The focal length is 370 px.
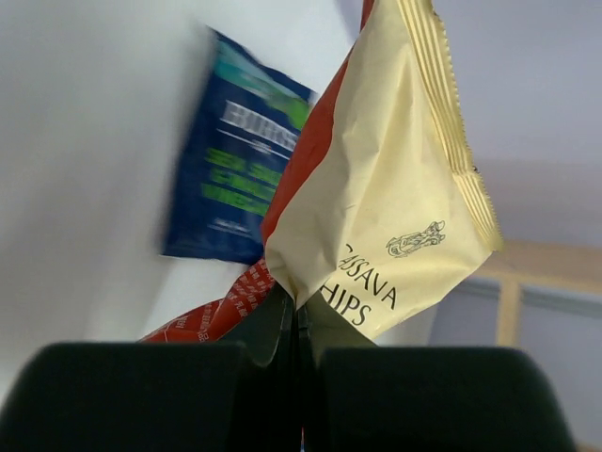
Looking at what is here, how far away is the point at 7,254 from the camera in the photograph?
0.718ft

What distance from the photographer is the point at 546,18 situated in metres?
0.41

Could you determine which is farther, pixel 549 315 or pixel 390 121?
pixel 549 315

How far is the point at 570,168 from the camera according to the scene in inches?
22.53

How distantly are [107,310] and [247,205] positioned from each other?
0.15 meters

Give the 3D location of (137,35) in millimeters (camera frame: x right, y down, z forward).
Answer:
(-122, -144, 270)

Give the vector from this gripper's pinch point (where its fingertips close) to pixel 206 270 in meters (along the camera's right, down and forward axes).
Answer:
(-0.088, 0.019, 0.195)

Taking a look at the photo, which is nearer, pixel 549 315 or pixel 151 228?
pixel 151 228

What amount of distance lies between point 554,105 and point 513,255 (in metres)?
0.25

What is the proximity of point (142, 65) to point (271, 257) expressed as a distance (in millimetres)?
244

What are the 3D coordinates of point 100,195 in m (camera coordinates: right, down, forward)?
(-0.144, -0.024, 0.259)

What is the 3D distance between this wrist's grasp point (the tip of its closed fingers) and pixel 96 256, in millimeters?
184

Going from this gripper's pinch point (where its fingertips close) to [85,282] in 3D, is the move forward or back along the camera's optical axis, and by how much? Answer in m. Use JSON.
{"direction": "forward", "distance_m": 0.107}

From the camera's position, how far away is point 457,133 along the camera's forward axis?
0.13 meters

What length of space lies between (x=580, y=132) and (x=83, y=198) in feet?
2.01

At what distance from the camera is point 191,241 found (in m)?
0.31

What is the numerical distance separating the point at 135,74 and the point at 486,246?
0.27 m

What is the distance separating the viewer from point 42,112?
0.23 m

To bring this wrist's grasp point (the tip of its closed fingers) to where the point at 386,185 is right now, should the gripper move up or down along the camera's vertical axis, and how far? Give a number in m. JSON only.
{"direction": "up", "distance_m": 0.033}

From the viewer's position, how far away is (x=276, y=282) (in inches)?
4.56

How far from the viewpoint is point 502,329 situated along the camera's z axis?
548 millimetres

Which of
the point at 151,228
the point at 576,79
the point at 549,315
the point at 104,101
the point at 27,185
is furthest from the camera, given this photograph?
the point at 549,315

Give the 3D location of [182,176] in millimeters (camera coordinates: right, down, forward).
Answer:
(-99, -44, 304)

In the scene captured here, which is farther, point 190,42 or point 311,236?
point 190,42

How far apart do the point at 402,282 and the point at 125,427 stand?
12.7 centimetres

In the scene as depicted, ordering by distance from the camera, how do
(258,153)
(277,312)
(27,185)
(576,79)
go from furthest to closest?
(576,79) > (258,153) > (27,185) > (277,312)

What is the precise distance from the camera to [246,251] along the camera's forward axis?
0.36 metres
